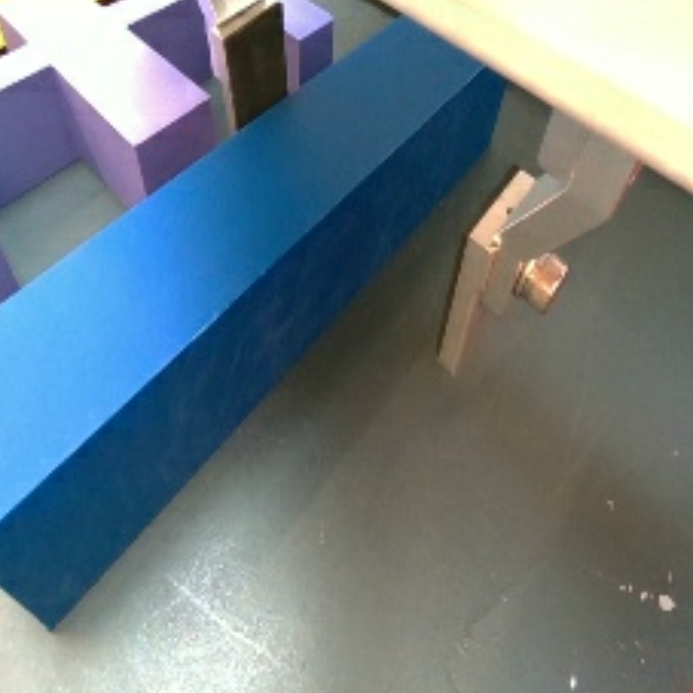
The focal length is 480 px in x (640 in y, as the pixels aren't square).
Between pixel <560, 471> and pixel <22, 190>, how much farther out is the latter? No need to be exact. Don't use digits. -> four centimetres
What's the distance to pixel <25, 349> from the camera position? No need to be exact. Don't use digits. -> ten centimetres
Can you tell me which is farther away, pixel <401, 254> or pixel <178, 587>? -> pixel <401, 254>
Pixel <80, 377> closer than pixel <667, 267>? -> yes
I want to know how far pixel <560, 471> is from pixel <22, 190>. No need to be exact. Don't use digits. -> twenty centimetres
